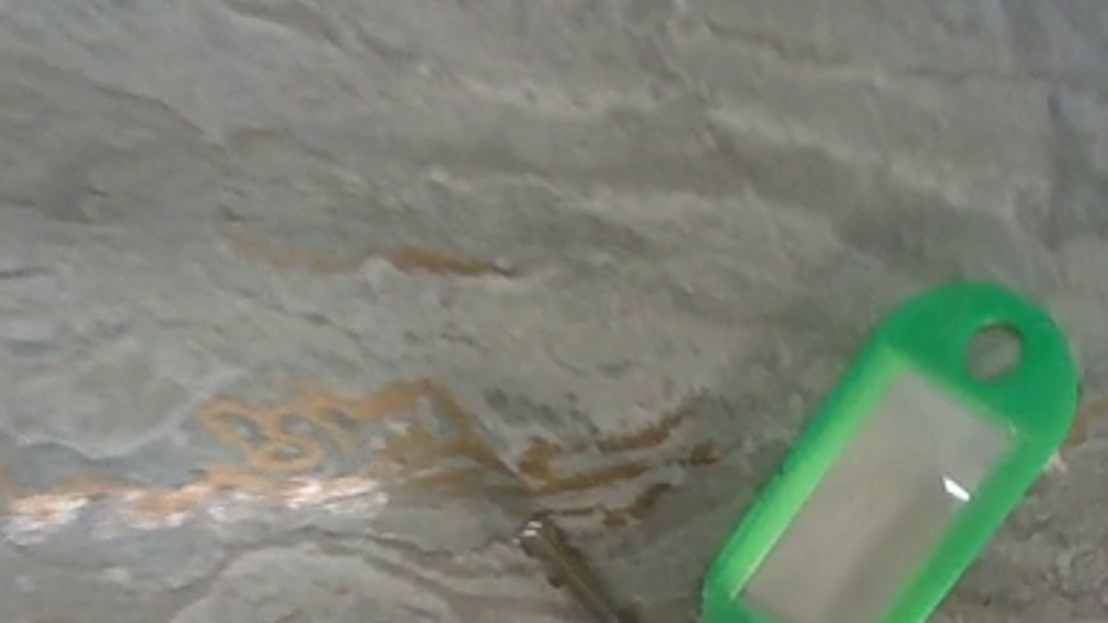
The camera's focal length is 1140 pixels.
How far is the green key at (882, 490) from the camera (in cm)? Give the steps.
Real size ≈ 2.2 cm
Opposite edges: (804, 435), (975, 555)
Apparent size = √((975 − 804)² + (555 − 435)²) = 209 px
Distance = focal length × real size / apparent size = 1140 × 2.2 / 209 = 12.0 cm
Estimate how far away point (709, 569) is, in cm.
11.9
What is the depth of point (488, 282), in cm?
10.9
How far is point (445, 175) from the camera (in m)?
0.106
